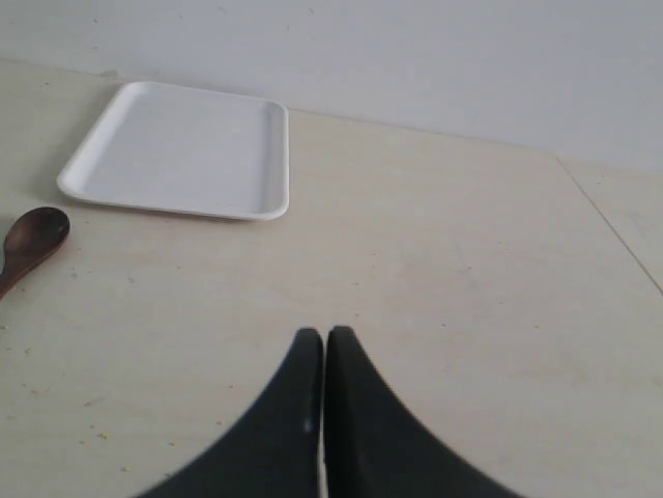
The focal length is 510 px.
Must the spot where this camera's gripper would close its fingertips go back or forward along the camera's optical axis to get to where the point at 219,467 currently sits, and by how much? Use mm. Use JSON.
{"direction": "back", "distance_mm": 55}

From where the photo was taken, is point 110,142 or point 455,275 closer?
point 455,275

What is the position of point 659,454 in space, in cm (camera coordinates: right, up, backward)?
(21.4, -14.7, -33.3)

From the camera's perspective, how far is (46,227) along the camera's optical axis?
0.38 metres

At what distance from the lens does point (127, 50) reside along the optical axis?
2.048 ft

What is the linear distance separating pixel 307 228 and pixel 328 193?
6.9 centimetres

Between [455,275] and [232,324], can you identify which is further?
[455,275]

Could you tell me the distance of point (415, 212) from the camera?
0.52 metres

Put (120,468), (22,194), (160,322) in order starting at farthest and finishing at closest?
(22,194)
(160,322)
(120,468)

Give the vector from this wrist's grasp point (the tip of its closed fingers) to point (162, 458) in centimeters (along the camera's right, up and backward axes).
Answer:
(-8.8, -9.0, -15.2)

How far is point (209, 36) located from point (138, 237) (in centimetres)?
31.1

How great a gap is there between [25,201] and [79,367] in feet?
0.60

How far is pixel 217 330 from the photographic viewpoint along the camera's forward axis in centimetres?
34.8

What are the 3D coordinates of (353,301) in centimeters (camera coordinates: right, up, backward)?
(1.9, -5.7, -39.6)

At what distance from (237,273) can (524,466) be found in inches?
9.22

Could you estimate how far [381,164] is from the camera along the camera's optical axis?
590 millimetres

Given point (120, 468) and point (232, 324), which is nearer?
point (120, 468)

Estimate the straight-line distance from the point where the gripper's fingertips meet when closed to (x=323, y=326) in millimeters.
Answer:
252

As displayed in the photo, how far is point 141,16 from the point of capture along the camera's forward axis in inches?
23.57

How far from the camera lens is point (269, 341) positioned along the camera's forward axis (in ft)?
1.14

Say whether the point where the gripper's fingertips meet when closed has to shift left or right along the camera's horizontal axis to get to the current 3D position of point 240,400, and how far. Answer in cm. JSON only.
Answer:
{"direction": "left", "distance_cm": 5.3}

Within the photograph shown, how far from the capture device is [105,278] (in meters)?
0.37

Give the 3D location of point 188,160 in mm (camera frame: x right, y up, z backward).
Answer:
(-143, 68, -516)

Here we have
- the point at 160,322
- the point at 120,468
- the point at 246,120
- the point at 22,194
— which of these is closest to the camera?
the point at 120,468

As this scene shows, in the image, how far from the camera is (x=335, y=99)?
0.66 metres

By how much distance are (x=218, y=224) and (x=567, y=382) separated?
29.9cm

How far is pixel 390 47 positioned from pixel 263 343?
1.374 ft
